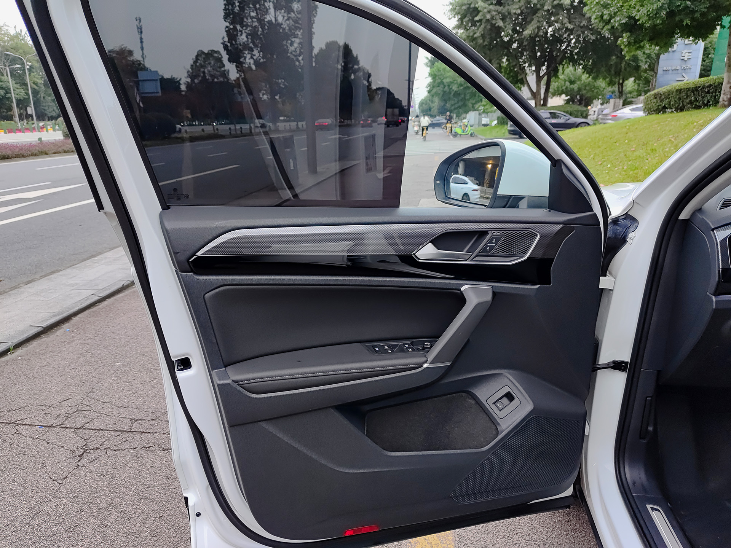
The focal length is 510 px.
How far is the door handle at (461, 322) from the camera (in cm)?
109.8
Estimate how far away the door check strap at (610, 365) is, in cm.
135.6
